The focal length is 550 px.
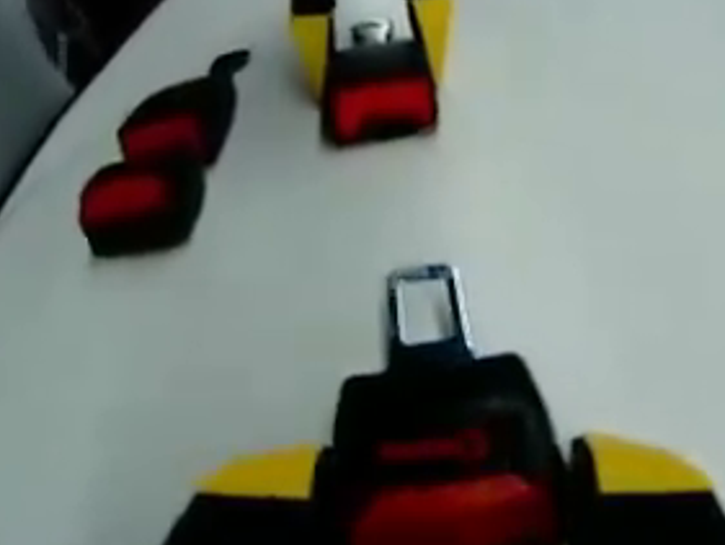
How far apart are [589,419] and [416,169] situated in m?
0.13

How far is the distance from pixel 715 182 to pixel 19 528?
0.28m

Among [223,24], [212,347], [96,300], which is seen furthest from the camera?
[223,24]

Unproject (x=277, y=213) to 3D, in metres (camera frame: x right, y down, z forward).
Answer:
(-0.035, -0.024, 0.220)

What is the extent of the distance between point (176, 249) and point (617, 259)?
168mm

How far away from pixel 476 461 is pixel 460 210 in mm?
115

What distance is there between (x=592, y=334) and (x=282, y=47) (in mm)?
302

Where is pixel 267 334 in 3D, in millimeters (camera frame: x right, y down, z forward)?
(-31, 20, 175)

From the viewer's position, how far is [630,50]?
272mm

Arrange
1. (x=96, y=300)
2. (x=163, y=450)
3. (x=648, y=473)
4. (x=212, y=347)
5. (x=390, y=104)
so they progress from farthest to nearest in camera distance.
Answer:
(x=390, y=104)
(x=96, y=300)
(x=212, y=347)
(x=163, y=450)
(x=648, y=473)

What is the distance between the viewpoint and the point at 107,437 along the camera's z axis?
15.5 centimetres

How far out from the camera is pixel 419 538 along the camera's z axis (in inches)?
3.83

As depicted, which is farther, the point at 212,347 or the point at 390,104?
the point at 390,104

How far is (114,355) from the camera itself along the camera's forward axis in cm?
18.0

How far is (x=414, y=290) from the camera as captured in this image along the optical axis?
0.543 ft

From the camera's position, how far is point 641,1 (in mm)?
330

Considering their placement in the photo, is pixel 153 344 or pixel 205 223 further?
pixel 205 223

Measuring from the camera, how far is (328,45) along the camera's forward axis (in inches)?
10.27

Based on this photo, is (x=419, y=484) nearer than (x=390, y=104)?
Yes

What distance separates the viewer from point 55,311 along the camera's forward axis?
0.666ft

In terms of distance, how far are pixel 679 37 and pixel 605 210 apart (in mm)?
191

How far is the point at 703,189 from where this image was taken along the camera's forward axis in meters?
0.18

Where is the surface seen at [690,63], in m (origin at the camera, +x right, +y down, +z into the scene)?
(0.185, -0.117, 0.253)
